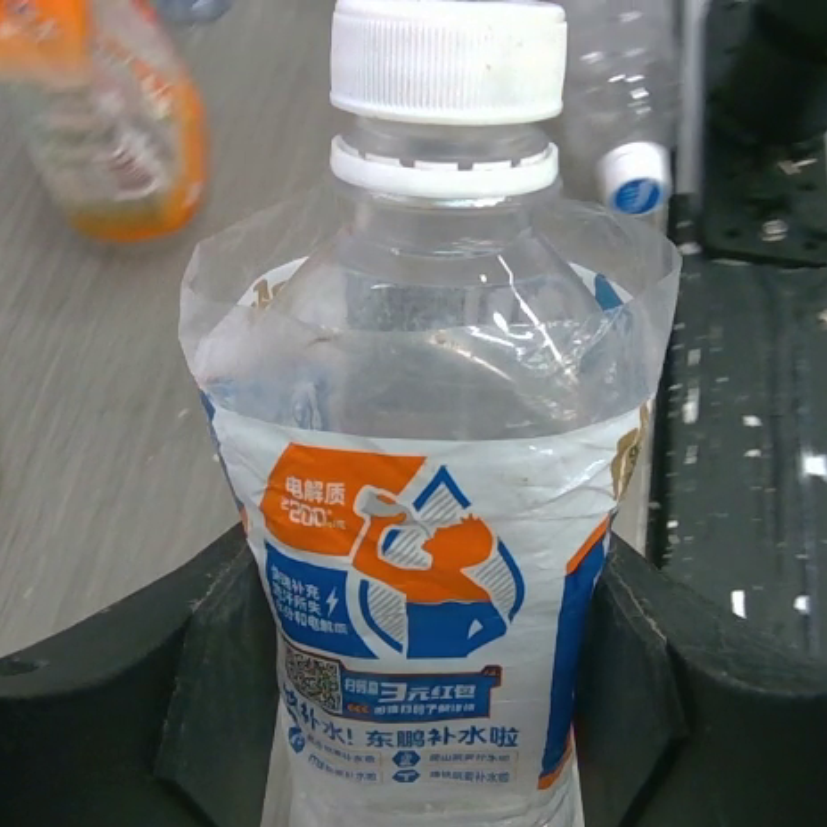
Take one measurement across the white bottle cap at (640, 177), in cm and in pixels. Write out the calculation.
True span ≈ 3.3 cm
Endpoints: (599, 180), (669, 175)
Span in the image = √((669 - 599)² + (180 - 175)²) = 70 px
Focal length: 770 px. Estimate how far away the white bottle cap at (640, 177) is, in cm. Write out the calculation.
Depth = focal length × true span / span in the image = 770 × 3.3 / 70 = 36.3 cm
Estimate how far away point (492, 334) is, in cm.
9.3
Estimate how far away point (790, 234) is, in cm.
39.8
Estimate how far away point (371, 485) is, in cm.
9.4
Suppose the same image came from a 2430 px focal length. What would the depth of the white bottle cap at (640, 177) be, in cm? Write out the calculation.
Depth = focal length × true span / span in the image = 2430 × 3.3 / 70 = 114.6 cm
